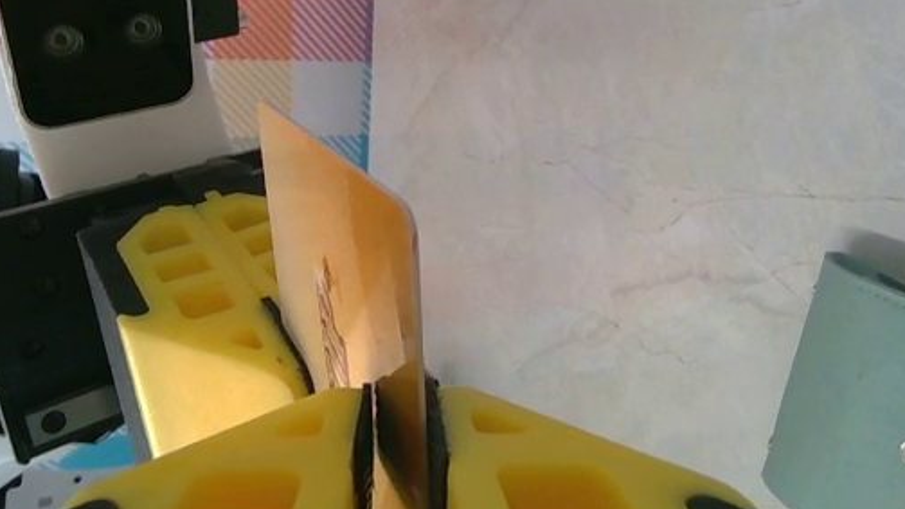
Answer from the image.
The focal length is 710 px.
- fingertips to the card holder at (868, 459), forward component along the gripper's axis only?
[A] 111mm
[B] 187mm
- A
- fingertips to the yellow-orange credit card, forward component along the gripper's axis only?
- 9mm.
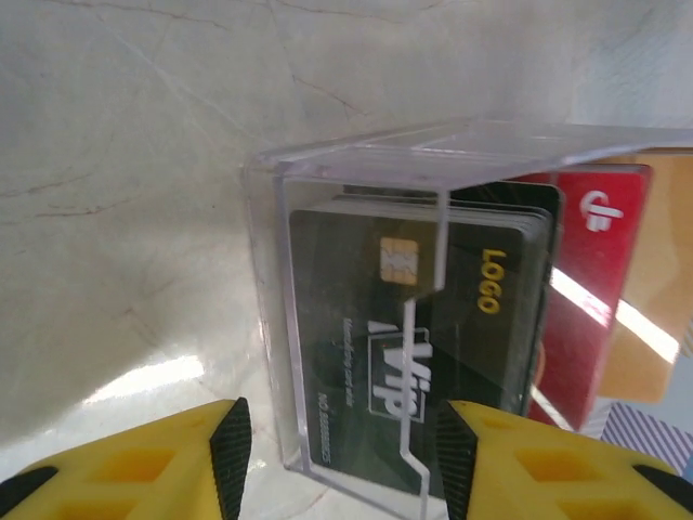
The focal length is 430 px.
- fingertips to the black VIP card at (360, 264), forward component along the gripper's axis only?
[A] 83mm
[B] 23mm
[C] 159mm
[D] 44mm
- B
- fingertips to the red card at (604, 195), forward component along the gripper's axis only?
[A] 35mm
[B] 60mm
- A
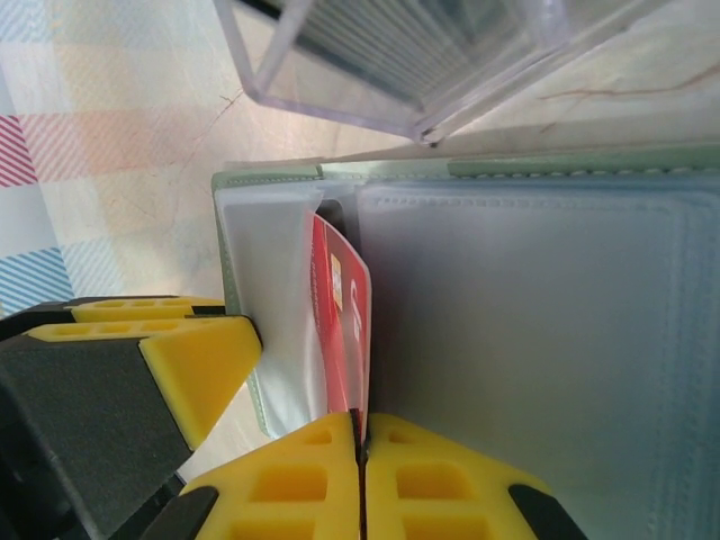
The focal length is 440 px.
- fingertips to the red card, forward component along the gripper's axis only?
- 19mm.
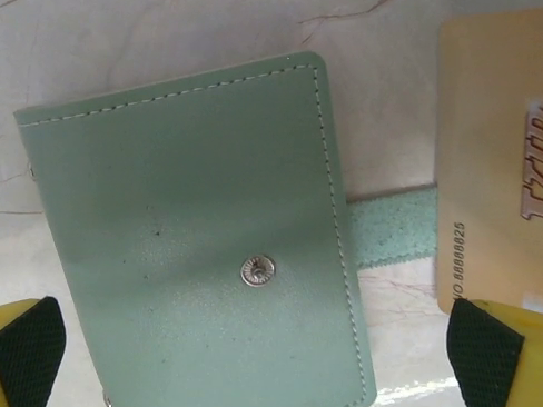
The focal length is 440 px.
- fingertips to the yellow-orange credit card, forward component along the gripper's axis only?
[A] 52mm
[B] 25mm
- B
